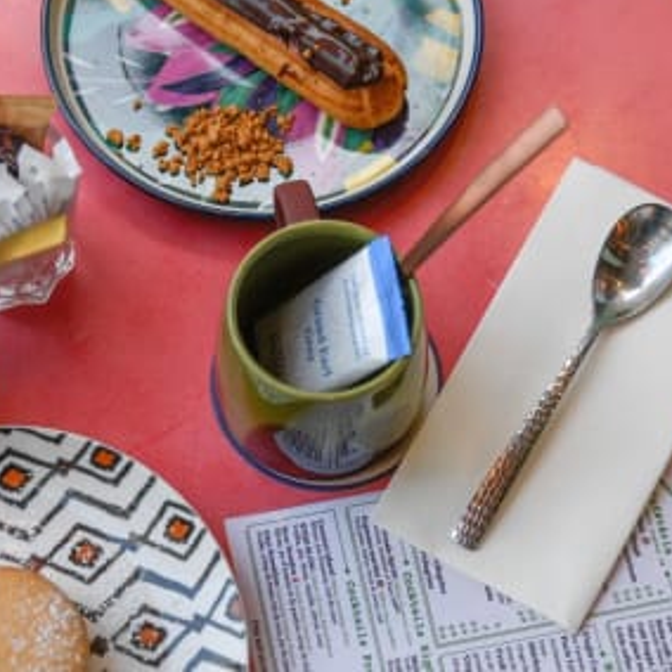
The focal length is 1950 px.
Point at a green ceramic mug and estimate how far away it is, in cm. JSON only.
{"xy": [299, 412], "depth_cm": 70.4}
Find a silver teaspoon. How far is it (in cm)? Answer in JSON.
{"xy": [614, 301], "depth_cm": 80.4}
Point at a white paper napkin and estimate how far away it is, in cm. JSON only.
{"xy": [590, 417], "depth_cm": 78.7}
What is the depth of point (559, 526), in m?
0.766
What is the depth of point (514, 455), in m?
0.771
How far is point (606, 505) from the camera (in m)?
0.770
